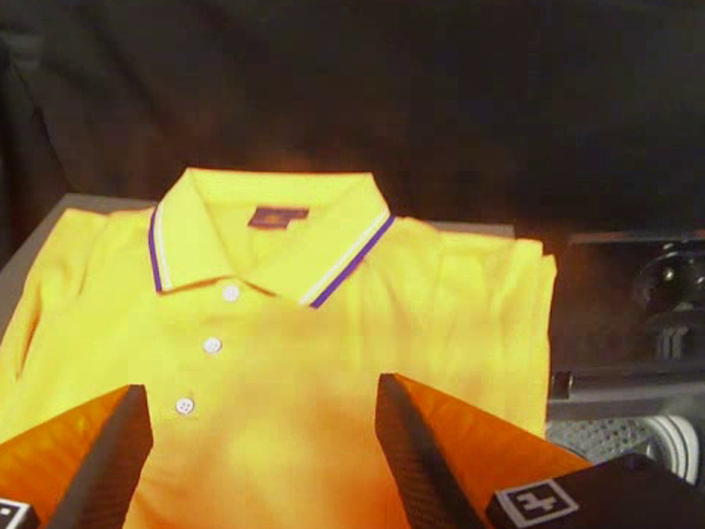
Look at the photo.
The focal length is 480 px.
Find the distance between the folded yellow polo shirt at (270, 345) and the camera. [mm]
~313 mm
Which one is farther, camera-wise: the surface at (47, 108) or the surface at (289, 260)?
The surface at (47, 108)
distance from camera to the surface at (345, 115) in mm?
~750 mm
What distance separates the surface at (342, 370) from the camera in mm?
~296 mm
The surface at (281, 503) — depth in mm?
~229 mm
